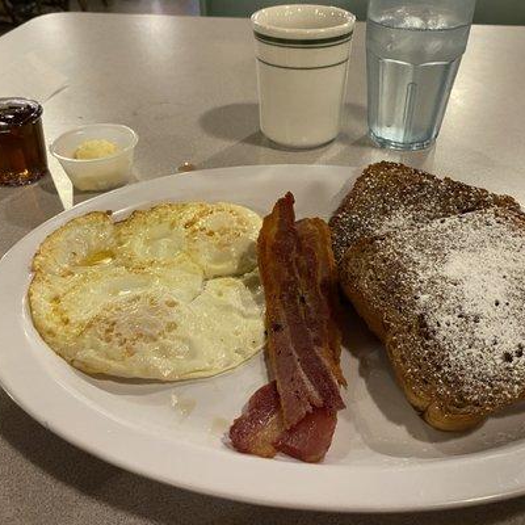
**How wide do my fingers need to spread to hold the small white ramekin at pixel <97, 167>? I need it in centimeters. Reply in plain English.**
The small white ramekin at pixel <97, 167> is approximately 5.4 cm in width.

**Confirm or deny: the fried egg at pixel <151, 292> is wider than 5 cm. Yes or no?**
yes

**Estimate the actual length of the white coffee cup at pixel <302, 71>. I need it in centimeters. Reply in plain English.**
The longest side of the white coffee cup at pixel <302, 71> is approximately 9.7 cm.

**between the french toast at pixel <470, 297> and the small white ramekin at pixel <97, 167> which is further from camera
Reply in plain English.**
Depth comparison of the french toast at pixel <470, 297> and the small white ramekin at pixel <97, 167>: the farther is the small white ramekin.

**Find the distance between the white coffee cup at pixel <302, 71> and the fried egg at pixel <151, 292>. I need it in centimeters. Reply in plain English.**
The actual distance between the white coffee cup at pixel <302, 71> and the fried egg at pixel <151, 292> is close to 19.5 cm.

